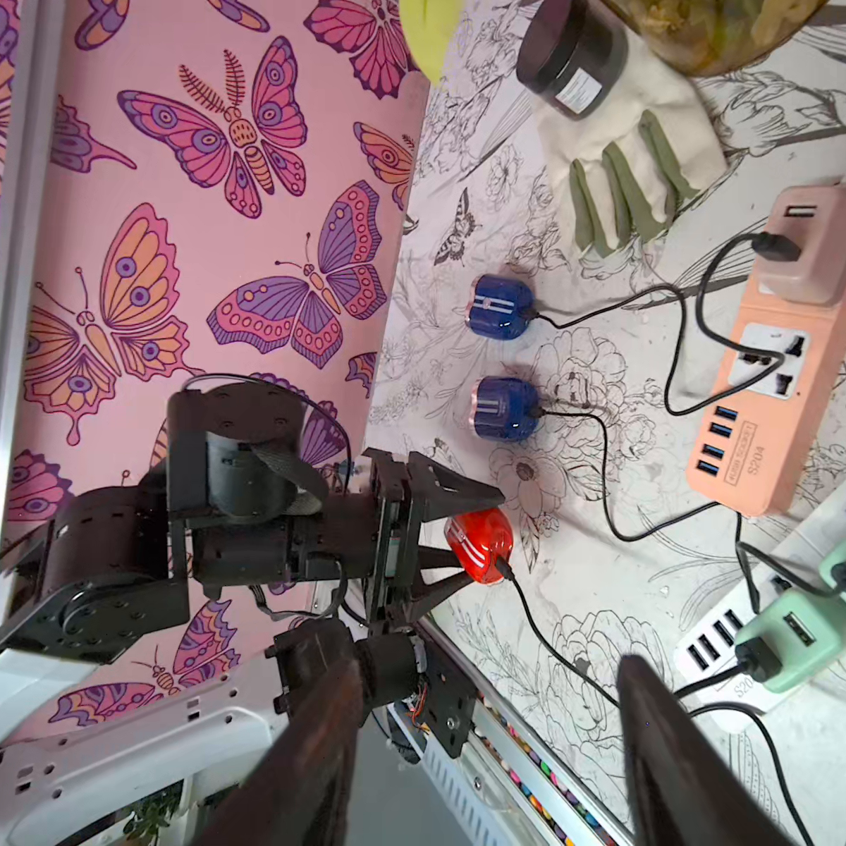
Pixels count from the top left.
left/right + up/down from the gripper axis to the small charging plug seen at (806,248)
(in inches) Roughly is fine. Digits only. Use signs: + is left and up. -5, 2
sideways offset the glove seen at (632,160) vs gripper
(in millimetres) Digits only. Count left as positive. -108
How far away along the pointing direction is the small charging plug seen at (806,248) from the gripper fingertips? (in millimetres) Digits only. 153
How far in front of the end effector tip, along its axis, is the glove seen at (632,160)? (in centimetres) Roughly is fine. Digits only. 34
